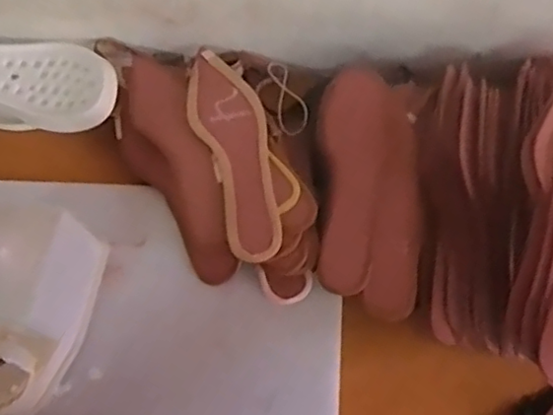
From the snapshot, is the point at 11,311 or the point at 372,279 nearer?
the point at 11,311

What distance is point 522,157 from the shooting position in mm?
580

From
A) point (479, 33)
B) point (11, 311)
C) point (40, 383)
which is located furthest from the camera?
point (479, 33)

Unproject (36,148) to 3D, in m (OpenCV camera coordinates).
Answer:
(-0.285, -0.070, 0.724)

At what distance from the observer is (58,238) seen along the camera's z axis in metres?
0.566

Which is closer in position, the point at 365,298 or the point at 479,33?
the point at 365,298

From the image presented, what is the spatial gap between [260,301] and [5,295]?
0.242m

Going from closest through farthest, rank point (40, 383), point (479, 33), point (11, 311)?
1. point (11, 311)
2. point (40, 383)
3. point (479, 33)

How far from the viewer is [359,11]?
2.153ft

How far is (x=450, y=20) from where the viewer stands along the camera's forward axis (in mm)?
659

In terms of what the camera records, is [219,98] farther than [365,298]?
Yes

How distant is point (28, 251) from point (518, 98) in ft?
1.627

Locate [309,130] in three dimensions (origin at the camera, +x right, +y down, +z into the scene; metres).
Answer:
(0.036, -0.086, 0.680)

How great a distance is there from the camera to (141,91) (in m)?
0.706

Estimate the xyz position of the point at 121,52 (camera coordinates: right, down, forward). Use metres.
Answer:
(-0.184, -0.184, 0.727)

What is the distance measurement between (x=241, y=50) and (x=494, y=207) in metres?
0.343

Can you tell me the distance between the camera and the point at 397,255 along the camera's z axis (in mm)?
600

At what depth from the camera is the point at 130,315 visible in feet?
2.068

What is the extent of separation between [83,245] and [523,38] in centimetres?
51.8

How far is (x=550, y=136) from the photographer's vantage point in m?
0.569

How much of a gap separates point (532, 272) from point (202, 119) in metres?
0.369

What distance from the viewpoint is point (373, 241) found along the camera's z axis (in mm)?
612

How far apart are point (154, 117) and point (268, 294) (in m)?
0.237
